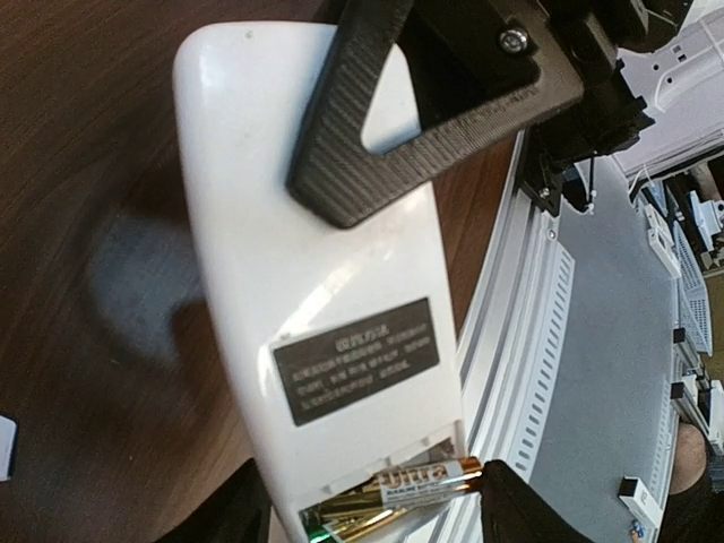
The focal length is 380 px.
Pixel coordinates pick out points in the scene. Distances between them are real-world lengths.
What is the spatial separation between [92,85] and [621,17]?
28.4cm

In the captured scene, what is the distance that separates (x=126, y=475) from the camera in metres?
0.153

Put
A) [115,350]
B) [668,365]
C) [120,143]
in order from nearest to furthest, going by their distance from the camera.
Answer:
[115,350] → [120,143] → [668,365]

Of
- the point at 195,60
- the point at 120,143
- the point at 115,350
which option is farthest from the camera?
the point at 120,143

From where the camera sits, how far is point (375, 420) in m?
0.080

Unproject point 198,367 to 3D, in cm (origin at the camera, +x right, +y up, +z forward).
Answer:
(-9.3, -4.6, 18.8)

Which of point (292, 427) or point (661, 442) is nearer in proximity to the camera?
point (292, 427)

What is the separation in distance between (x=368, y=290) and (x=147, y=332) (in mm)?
158

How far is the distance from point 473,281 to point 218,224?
0.879ft

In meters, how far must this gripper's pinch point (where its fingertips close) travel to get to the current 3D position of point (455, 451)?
0.023

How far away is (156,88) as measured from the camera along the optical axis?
206 millimetres

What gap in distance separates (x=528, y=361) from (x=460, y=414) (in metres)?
0.255

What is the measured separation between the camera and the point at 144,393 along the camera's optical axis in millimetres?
170

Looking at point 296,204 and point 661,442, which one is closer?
point 296,204

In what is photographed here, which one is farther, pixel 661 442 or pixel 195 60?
pixel 661 442

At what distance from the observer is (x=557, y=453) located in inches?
12.25

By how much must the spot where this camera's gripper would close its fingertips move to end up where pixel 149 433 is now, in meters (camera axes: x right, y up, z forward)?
(-0.117, -0.026, 0.072)

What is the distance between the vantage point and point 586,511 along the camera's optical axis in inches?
12.57

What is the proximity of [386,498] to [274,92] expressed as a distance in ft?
0.301

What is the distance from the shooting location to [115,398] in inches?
6.34

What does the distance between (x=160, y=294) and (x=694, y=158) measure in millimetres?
759

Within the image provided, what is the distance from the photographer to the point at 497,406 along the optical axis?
286mm

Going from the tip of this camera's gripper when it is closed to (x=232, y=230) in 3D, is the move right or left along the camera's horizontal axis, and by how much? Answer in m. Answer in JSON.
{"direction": "left", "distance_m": 0.025}

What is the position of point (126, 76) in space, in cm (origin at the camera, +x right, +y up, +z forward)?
(-16.7, 14.1, 19.6)

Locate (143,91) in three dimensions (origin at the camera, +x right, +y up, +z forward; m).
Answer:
(-0.153, 0.128, 0.201)

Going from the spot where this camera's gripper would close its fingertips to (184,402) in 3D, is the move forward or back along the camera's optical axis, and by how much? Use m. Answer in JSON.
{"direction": "forward", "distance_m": 0.087}

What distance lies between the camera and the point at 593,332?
387 mm
